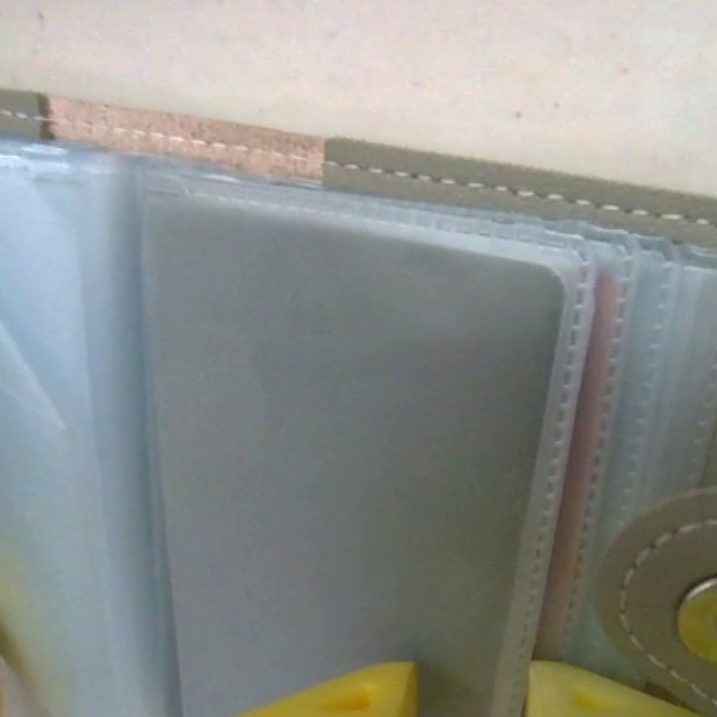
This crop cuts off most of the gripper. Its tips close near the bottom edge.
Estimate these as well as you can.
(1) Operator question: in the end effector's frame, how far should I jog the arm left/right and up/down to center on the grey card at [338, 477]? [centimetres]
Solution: left: 1.8 cm, up: 2.5 cm
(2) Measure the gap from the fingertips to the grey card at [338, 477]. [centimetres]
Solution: roughly 3.4 cm
